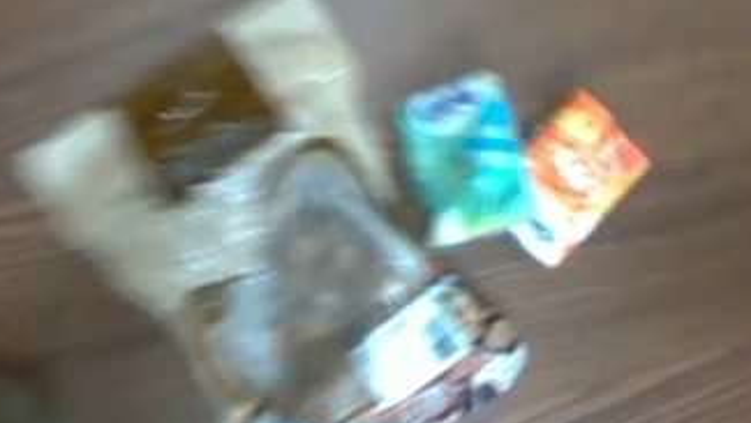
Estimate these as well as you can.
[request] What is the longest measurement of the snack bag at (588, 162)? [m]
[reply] Approx. 0.078 metres.
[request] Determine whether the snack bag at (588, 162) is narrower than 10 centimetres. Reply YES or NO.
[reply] YES.
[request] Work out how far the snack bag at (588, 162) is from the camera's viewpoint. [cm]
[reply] Approx. 38.5 centimetres.
